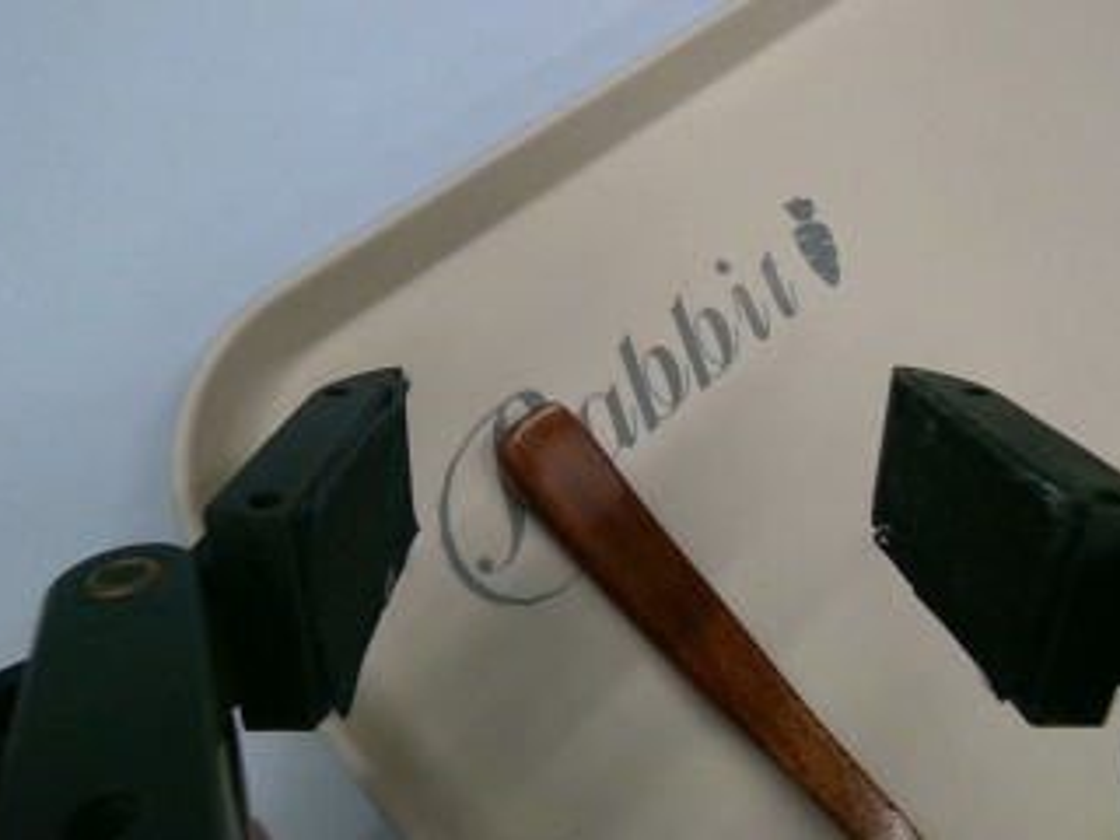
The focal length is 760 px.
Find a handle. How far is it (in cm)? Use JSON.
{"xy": [677, 607], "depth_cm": 12.9}
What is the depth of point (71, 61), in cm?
14.6
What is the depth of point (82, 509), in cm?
12.4
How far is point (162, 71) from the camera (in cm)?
14.9
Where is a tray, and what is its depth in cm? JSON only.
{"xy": [288, 334], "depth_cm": 12.9}
